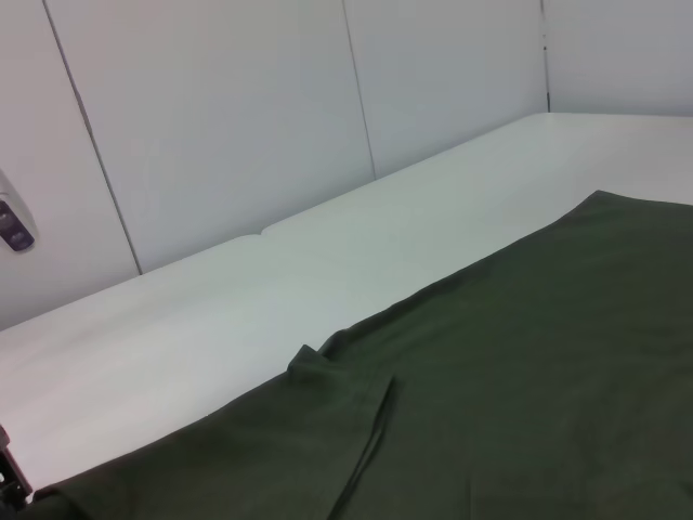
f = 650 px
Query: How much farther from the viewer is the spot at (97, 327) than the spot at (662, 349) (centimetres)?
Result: 24.1 centimetres
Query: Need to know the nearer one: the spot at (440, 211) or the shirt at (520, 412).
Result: the shirt at (520, 412)
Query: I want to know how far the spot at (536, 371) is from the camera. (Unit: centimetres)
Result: 46.8 centimetres
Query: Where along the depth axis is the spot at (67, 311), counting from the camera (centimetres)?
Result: 76.5 centimetres
